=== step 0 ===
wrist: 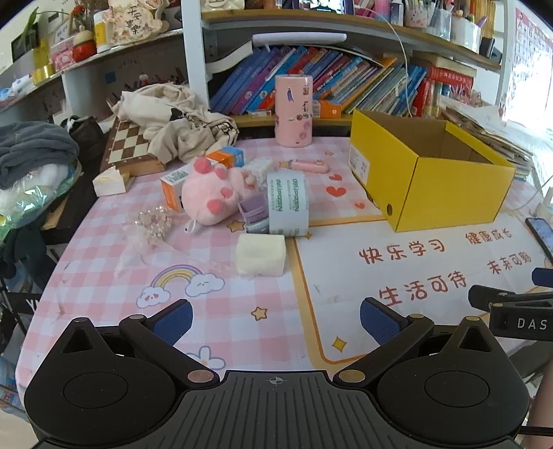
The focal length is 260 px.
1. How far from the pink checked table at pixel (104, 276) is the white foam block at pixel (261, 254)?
Approx. 8.5 inches
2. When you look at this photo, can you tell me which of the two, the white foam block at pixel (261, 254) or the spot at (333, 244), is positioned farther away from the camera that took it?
The spot at (333, 244)
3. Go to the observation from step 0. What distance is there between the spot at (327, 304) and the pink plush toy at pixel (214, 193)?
Approx. 7.5 inches
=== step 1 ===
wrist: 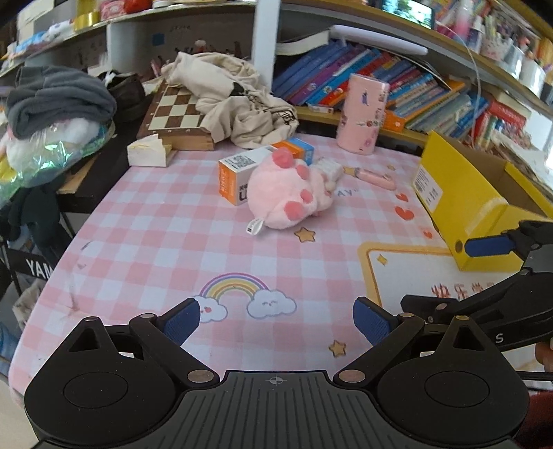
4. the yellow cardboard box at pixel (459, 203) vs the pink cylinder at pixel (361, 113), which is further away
The pink cylinder
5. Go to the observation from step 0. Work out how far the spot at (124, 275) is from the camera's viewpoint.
Approx. 11.4 inches
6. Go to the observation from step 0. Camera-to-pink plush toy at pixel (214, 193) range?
Approx. 12.5 inches
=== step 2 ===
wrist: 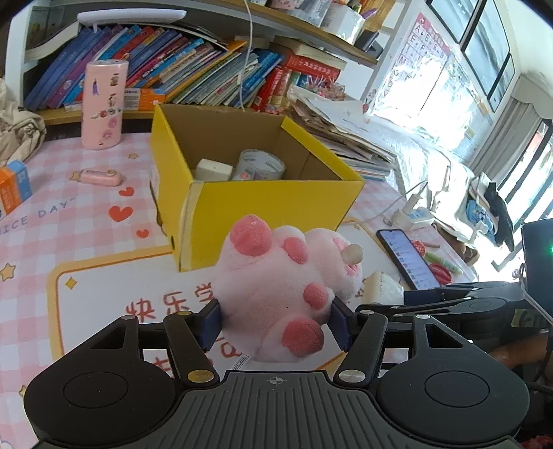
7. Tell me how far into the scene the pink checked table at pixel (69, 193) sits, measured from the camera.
Approx. 11.2 inches
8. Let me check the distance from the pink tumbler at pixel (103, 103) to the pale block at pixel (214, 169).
Approx. 9.7 inches
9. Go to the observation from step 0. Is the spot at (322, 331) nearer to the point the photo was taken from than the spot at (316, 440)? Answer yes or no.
No
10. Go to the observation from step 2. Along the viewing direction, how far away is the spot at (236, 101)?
Approx. 24.8 inches
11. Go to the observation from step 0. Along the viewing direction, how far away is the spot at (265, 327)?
Approx. 9.5 inches
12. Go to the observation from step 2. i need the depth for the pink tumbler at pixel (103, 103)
Approx. 12.7 inches
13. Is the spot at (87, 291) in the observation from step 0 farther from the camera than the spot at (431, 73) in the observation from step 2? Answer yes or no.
No
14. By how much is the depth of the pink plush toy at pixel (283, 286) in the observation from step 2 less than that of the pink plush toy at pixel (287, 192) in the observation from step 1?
5.8 inches
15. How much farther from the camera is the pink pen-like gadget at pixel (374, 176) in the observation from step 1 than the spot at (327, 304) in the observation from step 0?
6.0 inches
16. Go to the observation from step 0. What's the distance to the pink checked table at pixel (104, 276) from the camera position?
Approx. 11.3 inches
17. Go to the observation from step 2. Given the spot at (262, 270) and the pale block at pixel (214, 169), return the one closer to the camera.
The spot at (262, 270)
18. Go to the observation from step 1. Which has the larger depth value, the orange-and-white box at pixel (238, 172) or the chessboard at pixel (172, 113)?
The chessboard
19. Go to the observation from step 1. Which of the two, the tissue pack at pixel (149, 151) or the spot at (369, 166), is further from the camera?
The spot at (369, 166)
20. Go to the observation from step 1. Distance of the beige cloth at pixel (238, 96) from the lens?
Approx. 16.2 inches
